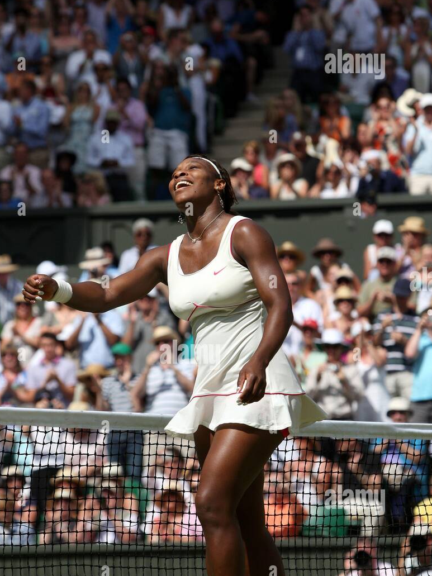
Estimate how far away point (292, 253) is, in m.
12.414
